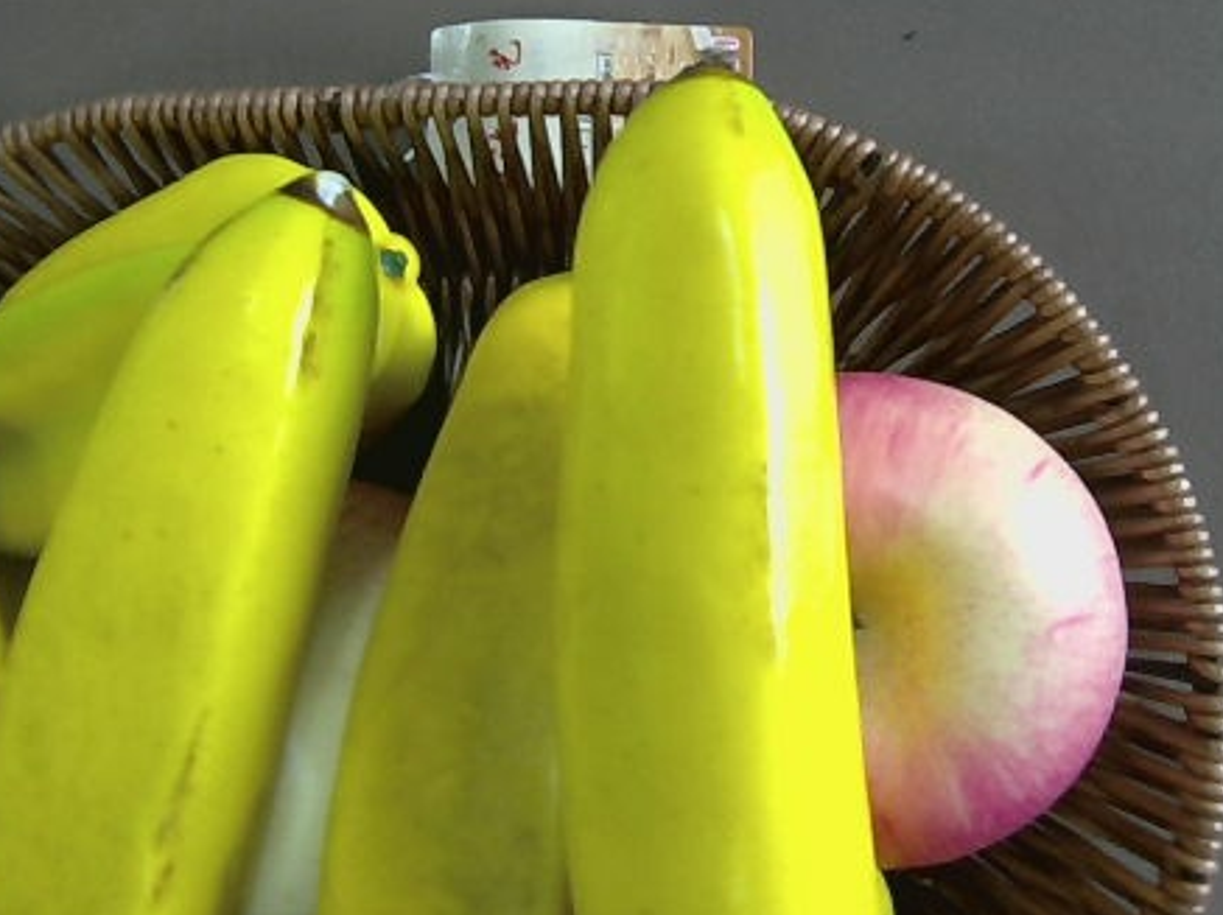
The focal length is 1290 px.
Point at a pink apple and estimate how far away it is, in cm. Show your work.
Pixel: (986, 563)
Endpoints: (972, 397), (1007, 832)
Size in pixels = √((1007 - 972)² + (832 - 397)²) = 436 px
Physical size ≈ 6.7 cm
Depth = focal length · physical size / size in pixels = 1290 · 6.7 / 436 = 19.8 cm
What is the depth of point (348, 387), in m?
0.201
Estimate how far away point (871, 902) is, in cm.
16.9
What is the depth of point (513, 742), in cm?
18.8
